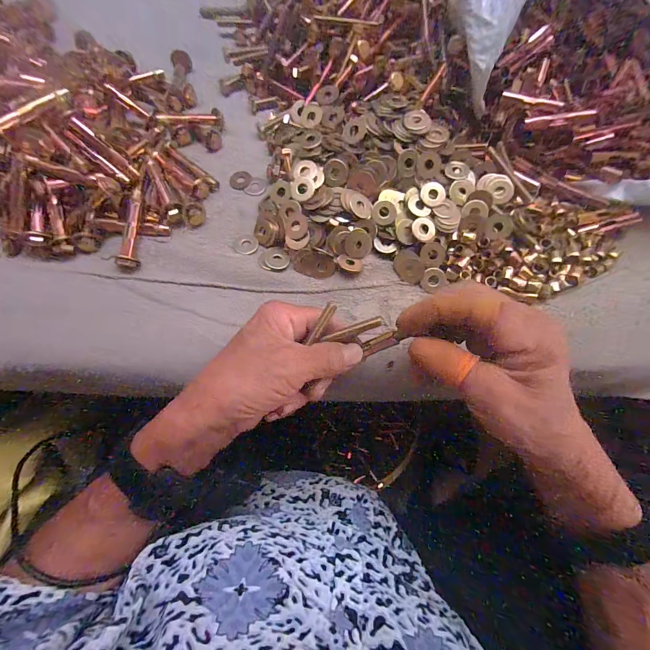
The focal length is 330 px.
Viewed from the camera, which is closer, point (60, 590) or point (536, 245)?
point (60, 590)

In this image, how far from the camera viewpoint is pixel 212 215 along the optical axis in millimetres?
297

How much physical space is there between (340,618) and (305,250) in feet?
0.835

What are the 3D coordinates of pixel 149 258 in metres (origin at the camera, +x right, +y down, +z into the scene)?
(-0.147, -0.056, 0.274)

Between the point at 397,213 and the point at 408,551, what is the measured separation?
294 mm

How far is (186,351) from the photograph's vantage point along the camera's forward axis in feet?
0.845

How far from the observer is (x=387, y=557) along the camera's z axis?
272mm

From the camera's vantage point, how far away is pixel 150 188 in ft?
0.941

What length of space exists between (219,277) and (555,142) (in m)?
0.306

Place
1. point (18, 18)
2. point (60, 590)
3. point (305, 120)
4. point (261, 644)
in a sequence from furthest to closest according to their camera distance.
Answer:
point (18, 18) > point (305, 120) > point (60, 590) > point (261, 644)

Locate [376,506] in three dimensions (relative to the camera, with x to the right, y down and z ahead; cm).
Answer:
(4.7, 16.5, 29.9)

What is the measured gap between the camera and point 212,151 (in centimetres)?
31.9

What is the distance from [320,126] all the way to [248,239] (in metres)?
0.119

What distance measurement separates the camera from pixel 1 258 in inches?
10.70

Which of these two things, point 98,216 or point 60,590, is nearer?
point 60,590

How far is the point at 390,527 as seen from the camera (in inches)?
11.58

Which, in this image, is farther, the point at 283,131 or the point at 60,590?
the point at 283,131

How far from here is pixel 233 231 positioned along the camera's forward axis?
0.963ft

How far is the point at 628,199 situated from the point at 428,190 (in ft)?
0.550

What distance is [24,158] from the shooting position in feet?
0.805

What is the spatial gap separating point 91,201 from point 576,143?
400mm

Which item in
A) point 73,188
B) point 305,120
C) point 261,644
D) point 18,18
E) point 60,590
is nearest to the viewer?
point 261,644

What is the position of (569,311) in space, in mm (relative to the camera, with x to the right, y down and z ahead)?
(201, -11, 270)
